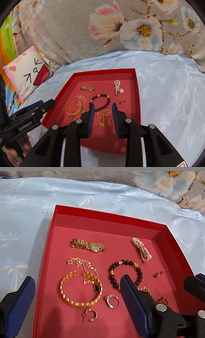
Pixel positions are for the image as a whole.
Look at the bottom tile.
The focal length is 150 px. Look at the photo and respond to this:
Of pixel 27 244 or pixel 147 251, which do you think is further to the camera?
pixel 147 251

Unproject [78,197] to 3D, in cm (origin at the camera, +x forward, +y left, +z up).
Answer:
(34.3, 5.6, 13.5)

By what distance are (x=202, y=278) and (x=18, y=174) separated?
480 mm

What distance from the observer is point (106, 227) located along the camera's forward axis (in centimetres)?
30.4

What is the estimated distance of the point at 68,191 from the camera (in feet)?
1.173

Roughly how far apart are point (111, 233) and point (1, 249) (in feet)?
0.699

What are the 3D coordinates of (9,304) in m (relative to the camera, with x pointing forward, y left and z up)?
(0.073, 0.051, -0.030)

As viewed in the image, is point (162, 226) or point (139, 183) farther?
point (139, 183)

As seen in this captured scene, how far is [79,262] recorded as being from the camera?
0.244 metres

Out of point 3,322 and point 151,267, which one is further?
point 151,267

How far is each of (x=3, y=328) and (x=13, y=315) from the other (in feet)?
0.038

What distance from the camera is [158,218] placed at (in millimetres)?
383

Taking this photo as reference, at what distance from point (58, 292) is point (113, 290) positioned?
0.273 feet

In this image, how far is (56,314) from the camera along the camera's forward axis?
0.583 ft

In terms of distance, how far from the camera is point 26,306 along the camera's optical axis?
0.088 m

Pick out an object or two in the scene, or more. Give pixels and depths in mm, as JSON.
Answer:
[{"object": "shallow red cardboard tray", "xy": [175, 246], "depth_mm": 288}]

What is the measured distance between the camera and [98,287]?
22.1 centimetres

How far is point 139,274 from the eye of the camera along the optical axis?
0.264 meters
